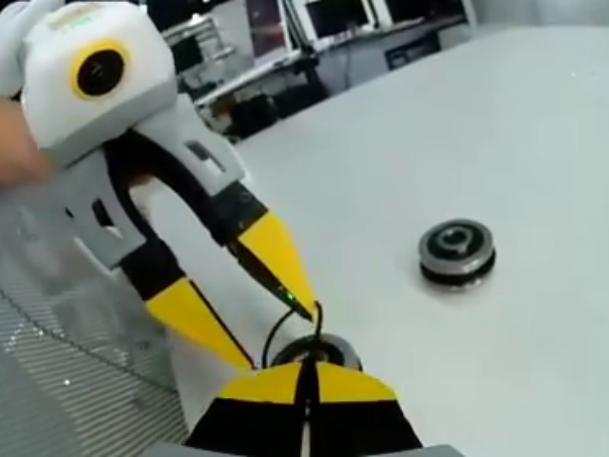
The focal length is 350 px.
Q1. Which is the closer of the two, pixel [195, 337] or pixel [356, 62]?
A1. pixel [195, 337]

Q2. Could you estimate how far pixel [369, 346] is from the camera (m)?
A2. 0.160

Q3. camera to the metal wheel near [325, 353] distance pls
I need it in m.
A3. 0.144

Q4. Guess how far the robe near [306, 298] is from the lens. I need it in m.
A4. can't see any robe

